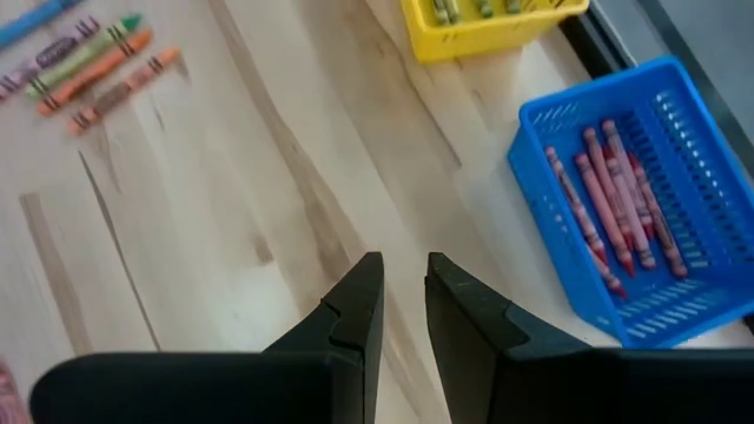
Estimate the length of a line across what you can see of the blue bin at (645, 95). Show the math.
Real size ≈ 15.1 cm
Opposite edges: (589, 82), (698, 333)
Size in the image = √((698 - 589)² + (333 - 82)²) = 274 px
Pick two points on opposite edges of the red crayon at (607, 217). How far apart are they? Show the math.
Real size ≈ 9.0 cm
Opposite edges: (579, 155), (633, 275)
Size in the image = √((633 - 579)² + (275 - 155)²) = 132 px
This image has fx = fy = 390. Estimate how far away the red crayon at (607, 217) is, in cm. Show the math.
Depth = focal length × real size / size in the image = 390 × 9.0 / 132 = 26.6 cm
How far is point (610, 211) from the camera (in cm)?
26.3
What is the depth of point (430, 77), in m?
0.284
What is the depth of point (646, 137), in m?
0.264
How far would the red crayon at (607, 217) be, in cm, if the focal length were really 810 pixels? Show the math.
Depth = focal length × real size / size in the image = 810 × 9.0 / 132 = 55.2 cm
